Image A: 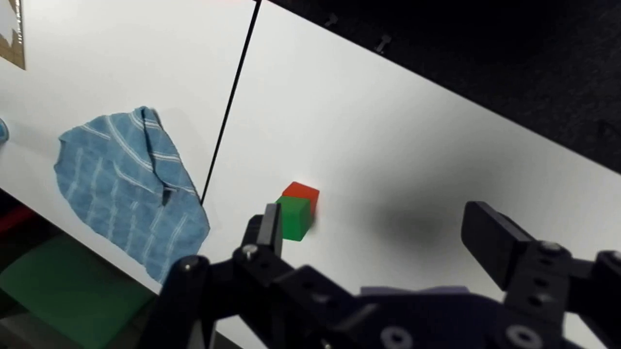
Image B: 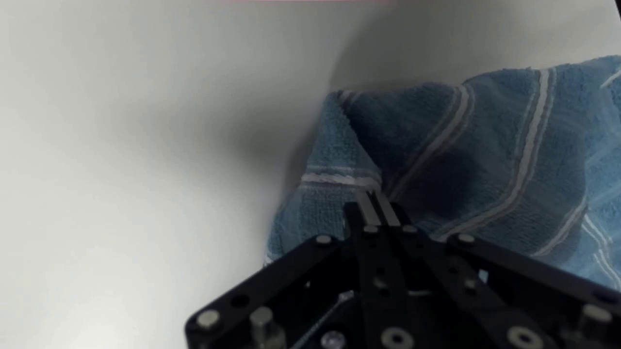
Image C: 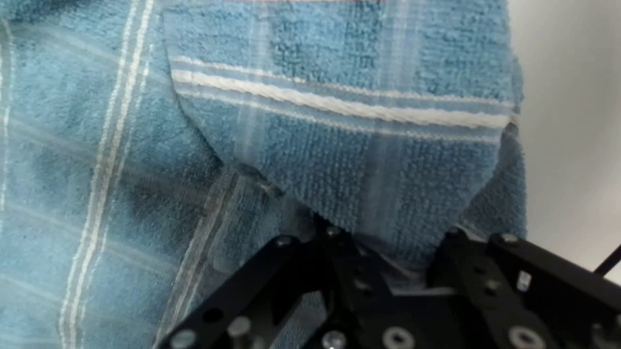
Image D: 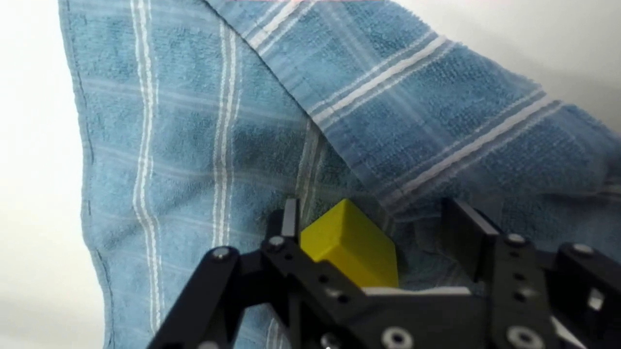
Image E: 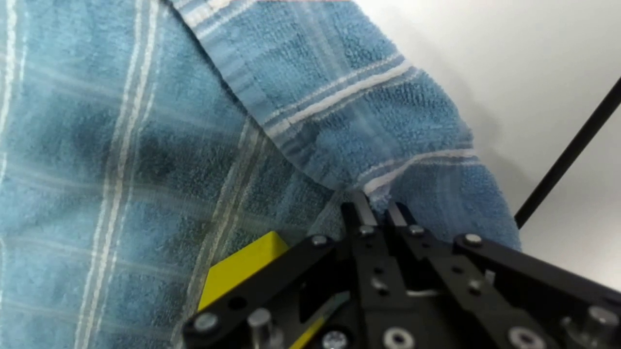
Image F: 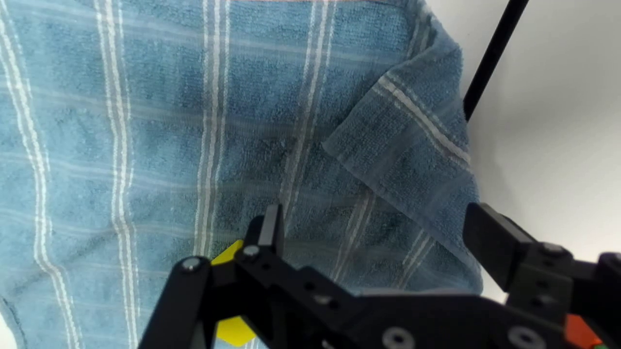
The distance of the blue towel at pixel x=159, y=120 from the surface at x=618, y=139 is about 312 mm.
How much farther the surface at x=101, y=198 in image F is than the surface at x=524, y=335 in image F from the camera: 178 mm.
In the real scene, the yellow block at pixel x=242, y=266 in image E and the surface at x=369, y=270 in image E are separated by 112 mm, point to point.
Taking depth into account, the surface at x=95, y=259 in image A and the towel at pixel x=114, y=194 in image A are 674 mm apart.
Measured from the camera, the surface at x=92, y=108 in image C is 160 mm away.
